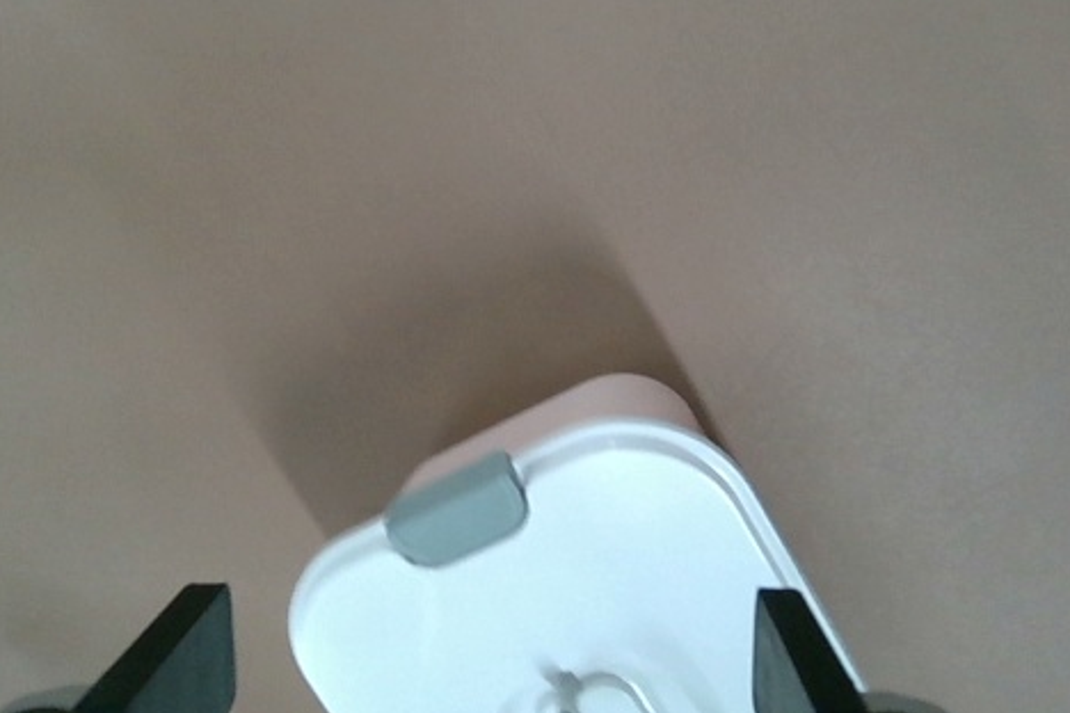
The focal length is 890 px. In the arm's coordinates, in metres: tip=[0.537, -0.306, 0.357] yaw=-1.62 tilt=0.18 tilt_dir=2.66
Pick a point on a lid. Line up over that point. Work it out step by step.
Lid: pixel (524, 645)
Where the gripper would land: (577, 251)
Error right in the picture ≈ -0.020 m
Error up in the picture ≈ -0.156 m
Picture right, in the arm's axes = (cos(yaw), sin(yaw)) = (cos(-1.62), sin(-1.62)) = (-0.049, -0.999)
Picture up, in the arm's axes = (-sin(yaw), cos(yaw)) = (0.999, -0.049)
Move = error right × picture right + error up × picture up = -0.020 × (-0.049, -0.999) + (-0.156) × (0.999, -0.049) = (-0.155, 0.028) m
Target = tip + move = (0.537, -0.306) + (-0.155, 0.028) = (0.382, -0.278) m
Length of the move = √((-0.155)² + 0.028²) = 0.158 m
Lined up already (within 0.02 m)? 0.158 ≥ 0.02, so no
